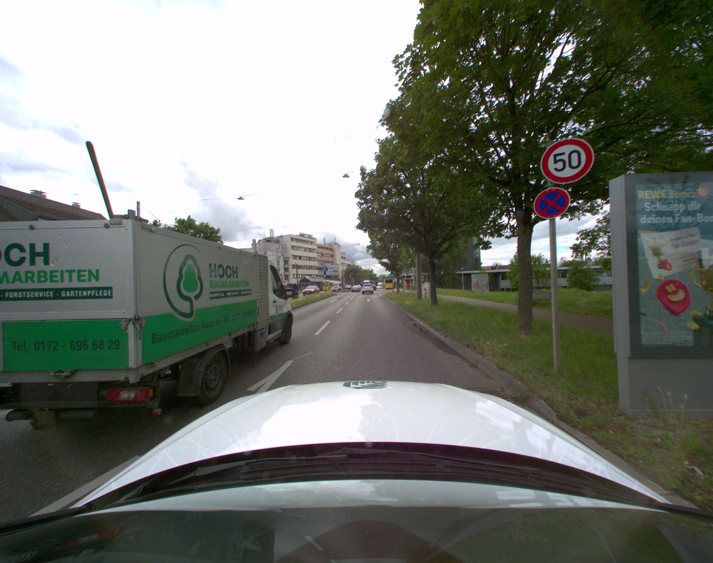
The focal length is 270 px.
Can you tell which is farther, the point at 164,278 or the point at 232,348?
the point at 232,348

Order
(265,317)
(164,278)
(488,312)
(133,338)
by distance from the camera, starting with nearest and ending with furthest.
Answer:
1. (133,338)
2. (164,278)
3. (265,317)
4. (488,312)

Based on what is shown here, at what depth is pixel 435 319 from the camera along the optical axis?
9023mm

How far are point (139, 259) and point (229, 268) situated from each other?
1.44 meters

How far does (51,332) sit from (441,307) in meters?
12.9

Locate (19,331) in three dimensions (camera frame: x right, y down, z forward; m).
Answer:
(-1.92, 0.28, 1.49)

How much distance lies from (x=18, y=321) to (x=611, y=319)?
4.98 m

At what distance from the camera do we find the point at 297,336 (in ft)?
25.6

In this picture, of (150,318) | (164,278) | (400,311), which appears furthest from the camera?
(400,311)

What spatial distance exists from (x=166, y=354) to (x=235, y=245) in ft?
6.24

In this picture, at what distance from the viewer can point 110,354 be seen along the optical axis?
198 cm

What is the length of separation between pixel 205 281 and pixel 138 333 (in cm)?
108

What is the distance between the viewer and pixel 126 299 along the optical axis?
213 cm

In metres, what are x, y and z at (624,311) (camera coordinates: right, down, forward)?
(2.87, 0.34, 2.91)

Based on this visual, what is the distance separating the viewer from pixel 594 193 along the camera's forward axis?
559 cm

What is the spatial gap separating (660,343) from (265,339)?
231 inches

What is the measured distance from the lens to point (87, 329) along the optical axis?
1.82 meters

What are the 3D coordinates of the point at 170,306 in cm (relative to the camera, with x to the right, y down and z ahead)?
(-185, 26, 259)

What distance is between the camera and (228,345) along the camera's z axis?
436 centimetres

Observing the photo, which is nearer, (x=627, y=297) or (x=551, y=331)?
(x=627, y=297)

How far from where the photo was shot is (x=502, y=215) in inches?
283

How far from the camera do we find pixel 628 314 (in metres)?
2.89

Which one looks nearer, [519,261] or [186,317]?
[186,317]
